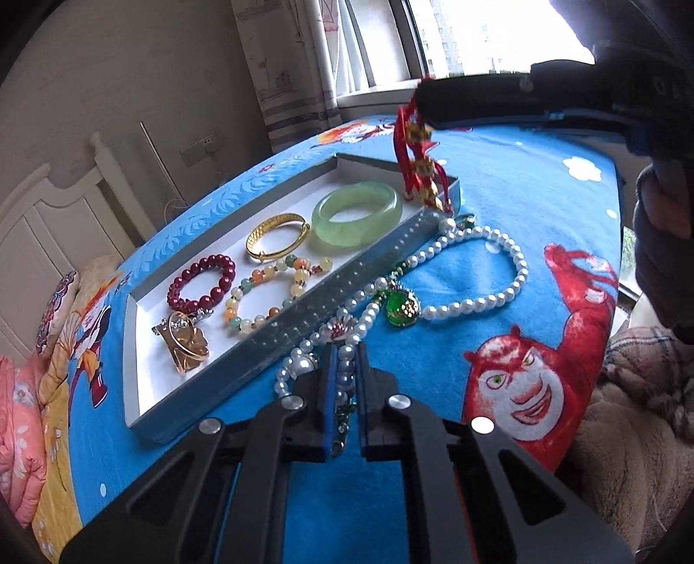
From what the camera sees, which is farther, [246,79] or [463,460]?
[246,79]

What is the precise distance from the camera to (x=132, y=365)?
151 millimetres

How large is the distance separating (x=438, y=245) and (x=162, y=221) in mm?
1197

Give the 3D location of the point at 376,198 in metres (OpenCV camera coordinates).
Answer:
(0.028, -0.079, 0.233)

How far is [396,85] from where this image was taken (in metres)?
0.661

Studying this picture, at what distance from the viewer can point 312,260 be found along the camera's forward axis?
20.9cm

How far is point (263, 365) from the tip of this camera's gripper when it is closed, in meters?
0.052

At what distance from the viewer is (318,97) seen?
656mm

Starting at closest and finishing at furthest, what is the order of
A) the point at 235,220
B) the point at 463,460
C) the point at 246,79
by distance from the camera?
the point at 463,460 < the point at 235,220 < the point at 246,79

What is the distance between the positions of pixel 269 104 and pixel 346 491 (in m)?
1.077

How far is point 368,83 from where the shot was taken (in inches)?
29.64

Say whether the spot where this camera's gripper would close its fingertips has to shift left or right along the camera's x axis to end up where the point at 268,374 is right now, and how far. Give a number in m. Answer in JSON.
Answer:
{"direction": "left", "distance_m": 0.046}

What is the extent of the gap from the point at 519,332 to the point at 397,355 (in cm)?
7.0

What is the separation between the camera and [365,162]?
268mm

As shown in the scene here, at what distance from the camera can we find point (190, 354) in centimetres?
14.7

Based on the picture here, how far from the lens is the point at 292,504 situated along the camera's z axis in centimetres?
9.3

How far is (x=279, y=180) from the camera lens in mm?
382

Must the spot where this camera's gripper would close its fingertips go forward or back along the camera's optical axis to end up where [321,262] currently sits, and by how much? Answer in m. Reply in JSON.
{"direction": "forward", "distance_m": 0.063}

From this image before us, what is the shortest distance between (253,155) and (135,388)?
3.996 feet

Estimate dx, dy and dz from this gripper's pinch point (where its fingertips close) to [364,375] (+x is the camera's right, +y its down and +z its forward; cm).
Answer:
(0.7, -0.2, -3.8)

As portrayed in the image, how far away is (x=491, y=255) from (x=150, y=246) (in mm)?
508

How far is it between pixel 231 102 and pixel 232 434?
129.7cm

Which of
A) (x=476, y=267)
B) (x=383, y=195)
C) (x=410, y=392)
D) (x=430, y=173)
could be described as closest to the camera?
(x=430, y=173)

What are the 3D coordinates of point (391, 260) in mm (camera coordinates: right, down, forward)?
(30, -17, 175)

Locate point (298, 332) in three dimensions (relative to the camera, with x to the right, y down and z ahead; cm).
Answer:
(-2.8, 2.7, 15.2)

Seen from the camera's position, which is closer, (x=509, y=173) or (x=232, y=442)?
(x=232, y=442)

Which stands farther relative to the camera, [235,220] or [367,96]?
[367,96]
